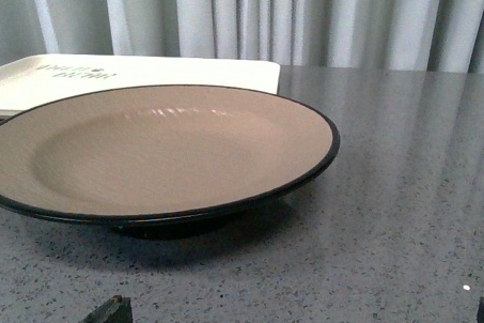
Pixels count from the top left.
Measured only along the gripper's pointing direction, how far away from the fingertips is the plate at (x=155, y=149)?
Answer:
229 millimeters.
Please say whether the plate lies to the right of the robot's hand. Answer yes or no.
Answer:
No.
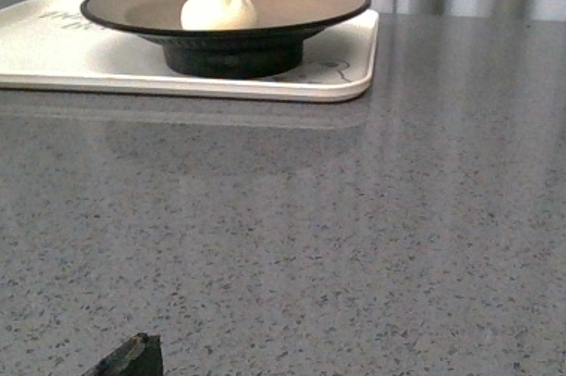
Measured only along the gripper's pointing direction, how far away from the fingertips is the off-white bun at (x=218, y=8)?
Answer:
377 millimeters.
Please say whether the off-white bun at (x=218, y=8) lies to the right of the robot's hand. Answer yes or no.
Answer:
No.
